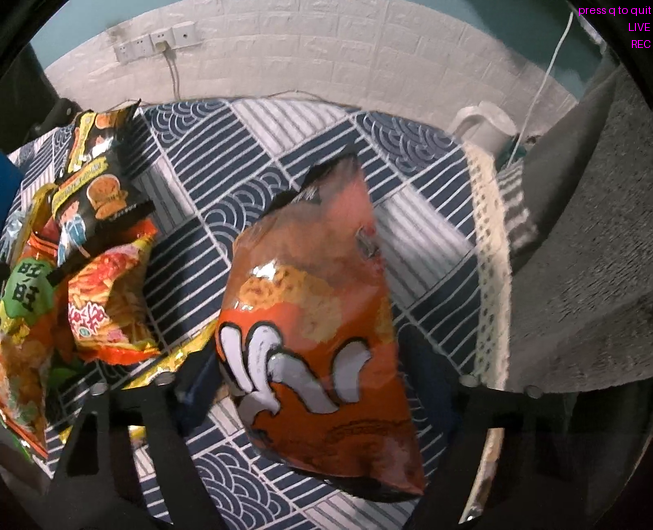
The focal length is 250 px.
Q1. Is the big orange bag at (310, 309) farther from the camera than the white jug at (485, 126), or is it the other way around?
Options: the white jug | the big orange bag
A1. the white jug

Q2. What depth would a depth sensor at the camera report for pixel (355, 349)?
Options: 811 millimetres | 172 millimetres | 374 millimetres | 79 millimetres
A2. 79 millimetres

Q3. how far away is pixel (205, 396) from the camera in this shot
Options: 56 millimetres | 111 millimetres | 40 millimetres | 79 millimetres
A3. 79 millimetres

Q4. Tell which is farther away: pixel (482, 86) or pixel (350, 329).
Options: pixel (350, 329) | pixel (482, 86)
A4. pixel (482, 86)

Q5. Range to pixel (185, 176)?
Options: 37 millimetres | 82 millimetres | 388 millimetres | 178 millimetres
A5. 178 millimetres

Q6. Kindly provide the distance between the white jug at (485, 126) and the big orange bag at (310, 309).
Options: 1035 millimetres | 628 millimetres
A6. 628 millimetres

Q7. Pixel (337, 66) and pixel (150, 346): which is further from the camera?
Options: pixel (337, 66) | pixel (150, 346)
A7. pixel (337, 66)

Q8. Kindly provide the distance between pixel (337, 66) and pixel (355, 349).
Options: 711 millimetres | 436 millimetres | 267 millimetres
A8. 711 millimetres

